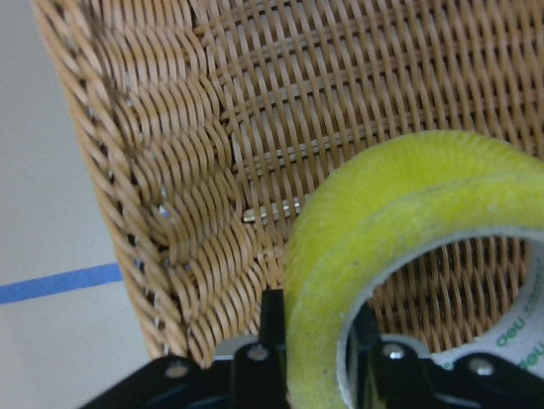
- the point at [74, 310] camera depth: 26.4cm
- the point at [28, 168] / the point at [343, 129] distance: 16.5cm
- viewer distance to the point at [101, 339]: 26.7cm
